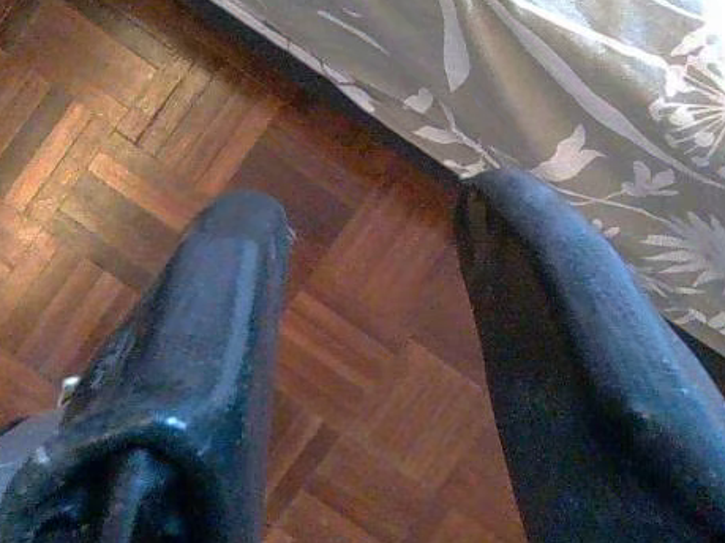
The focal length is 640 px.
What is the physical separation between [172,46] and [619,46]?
48.8 cm

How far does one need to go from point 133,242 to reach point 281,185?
6.54 inches

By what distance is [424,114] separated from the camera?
1.438 feet

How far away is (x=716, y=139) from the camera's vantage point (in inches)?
12.29

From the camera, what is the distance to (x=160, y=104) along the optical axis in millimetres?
650

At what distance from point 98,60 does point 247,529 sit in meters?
0.673

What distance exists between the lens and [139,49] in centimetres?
64.2

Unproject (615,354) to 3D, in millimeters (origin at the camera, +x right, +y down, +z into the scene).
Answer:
(24, 8, 60)

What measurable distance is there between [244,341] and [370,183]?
2.038 feet

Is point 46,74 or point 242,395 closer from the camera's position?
point 242,395

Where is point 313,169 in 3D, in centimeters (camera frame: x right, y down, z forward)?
(-5.2, -10.8, 66.9)

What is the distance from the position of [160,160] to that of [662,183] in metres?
0.488

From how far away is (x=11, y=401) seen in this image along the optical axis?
670 millimetres

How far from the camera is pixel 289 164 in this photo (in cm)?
66.6

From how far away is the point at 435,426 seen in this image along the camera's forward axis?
71.7cm

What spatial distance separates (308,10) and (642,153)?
220 millimetres

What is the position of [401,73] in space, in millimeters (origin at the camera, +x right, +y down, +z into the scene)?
(25, -128, 403)

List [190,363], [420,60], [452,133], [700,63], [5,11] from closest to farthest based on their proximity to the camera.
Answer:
[190,363] → [700,63] → [420,60] → [452,133] → [5,11]

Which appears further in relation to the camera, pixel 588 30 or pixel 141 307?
pixel 588 30

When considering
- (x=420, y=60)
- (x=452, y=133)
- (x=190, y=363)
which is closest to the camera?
(x=190, y=363)

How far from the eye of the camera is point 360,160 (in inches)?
26.45

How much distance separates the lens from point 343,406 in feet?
2.321

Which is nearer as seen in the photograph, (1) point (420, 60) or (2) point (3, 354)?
(1) point (420, 60)
